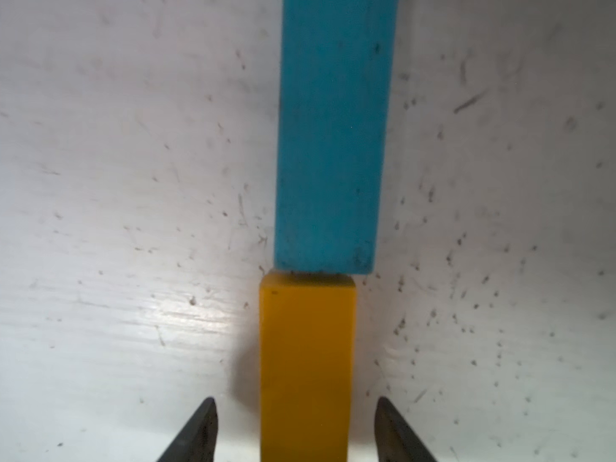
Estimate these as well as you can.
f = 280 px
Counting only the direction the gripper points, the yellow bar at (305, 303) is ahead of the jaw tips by 0.3 inches.
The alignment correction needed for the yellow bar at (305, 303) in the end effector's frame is 0.1 inches to the right and 1.4 inches up.
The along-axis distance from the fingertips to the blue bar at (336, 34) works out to 1.0 inches.
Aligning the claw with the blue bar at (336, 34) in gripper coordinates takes 0.4 inches to the right and 4.0 inches up.
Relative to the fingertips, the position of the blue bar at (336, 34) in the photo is higher.
